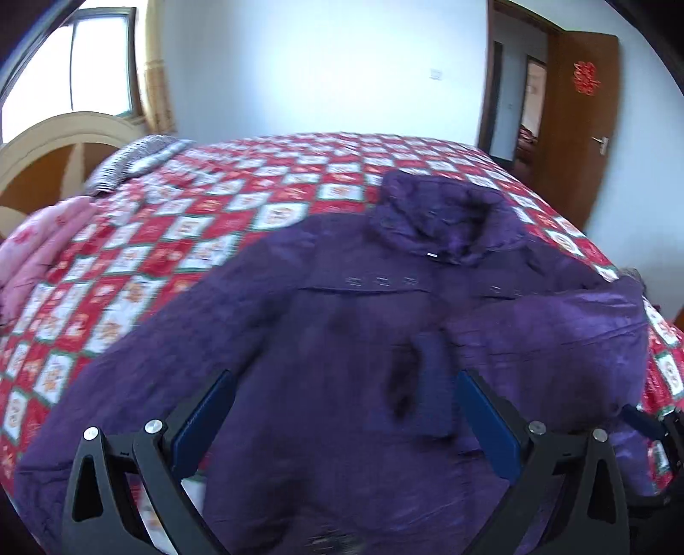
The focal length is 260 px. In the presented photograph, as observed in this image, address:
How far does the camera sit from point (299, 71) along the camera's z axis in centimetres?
140.7

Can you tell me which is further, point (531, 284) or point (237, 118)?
point (237, 118)

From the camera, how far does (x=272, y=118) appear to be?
166.1 centimetres

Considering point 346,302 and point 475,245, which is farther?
point 475,245

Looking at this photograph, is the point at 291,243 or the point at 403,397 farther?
the point at 291,243

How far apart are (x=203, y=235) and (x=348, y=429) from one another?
387 mm

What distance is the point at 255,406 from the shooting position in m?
0.16

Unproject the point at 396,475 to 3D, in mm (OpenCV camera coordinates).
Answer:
(34, 119, 141)

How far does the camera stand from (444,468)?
0.467ft

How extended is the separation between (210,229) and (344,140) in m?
0.76

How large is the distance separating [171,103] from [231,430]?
2018 mm

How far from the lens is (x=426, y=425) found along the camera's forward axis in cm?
16.5

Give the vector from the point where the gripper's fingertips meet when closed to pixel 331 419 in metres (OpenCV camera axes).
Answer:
(-0.009, 0.050, 0.036)

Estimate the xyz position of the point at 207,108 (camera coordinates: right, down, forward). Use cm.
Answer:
(-110.8, -151.6, 151.1)

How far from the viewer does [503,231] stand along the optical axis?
294mm

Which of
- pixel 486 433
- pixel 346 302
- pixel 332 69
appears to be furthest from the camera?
pixel 332 69

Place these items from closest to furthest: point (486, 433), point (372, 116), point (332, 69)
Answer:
point (486, 433) → point (332, 69) → point (372, 116)

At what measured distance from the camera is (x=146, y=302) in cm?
27.9

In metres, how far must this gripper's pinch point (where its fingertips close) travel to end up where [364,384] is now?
0.07

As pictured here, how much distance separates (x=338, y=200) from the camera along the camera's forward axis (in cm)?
45.5

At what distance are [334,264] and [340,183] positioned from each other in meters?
0.31

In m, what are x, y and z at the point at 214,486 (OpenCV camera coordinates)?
(-0.084, 0.123, 0.120)

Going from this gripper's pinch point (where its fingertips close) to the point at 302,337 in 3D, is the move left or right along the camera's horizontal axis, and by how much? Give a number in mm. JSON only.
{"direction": "left", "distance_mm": 34}

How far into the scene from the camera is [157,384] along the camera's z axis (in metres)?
0.16

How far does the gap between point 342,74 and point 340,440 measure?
216.7 centimetres

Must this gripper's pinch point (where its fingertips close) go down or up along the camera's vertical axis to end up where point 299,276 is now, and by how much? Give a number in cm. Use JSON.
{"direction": "up", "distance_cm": 5.4}

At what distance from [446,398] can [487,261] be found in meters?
0.21
